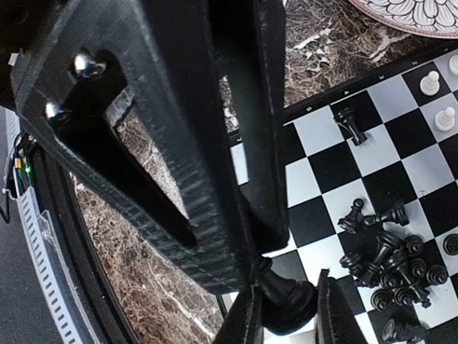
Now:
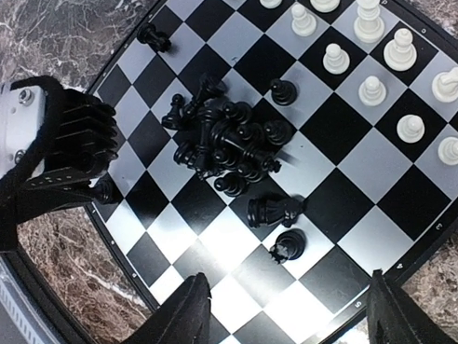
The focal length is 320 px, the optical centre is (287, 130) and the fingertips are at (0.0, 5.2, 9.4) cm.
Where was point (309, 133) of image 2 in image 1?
[455, 282]
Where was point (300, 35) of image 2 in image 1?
out of view
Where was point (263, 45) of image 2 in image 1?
[451, 191]
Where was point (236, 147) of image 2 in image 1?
[406, 280]
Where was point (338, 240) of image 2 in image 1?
out of view
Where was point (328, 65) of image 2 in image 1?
out of view
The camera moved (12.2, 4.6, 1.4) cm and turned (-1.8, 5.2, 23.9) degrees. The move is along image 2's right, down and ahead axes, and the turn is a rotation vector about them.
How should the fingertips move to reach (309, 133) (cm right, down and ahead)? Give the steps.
Match in image 1: (455, 282)
Lens distortion: too large to triangulate
Depth ≈ 18.9 cm
Right of the camera = (x - centre x) × depth / focal length = (309 - 287) × 18.9 / 320 = 1.3 cm
Down from the camera = (y - centre y) × depth / focal length = (133 - 130) × 18.9 / 320 = 0.2 cm
Offset = (right, down, depth) - fingertips = (1.3, 0.2, 18.9) - (0.0, 5.2, 9.4) = (1.3, -5.0, 9.5) cm
Would the fingertips close on that exact spot? no
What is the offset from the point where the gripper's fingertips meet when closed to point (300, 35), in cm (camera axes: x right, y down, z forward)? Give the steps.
Match in image 1: out of view, so can't triangulate
Depth ≈ 20.0 cm
Right of the camera ≈ 0.8 cm
Down from the camera ≈ -6.1 cm
Offset = (right, down, depth) - fingertips = (0.8, -6.1, 20.0) - (0.0, 5.2, 9.4) = (0.8, -11.3, 10.6) cm
Would the fingertips close on that exact spot? no
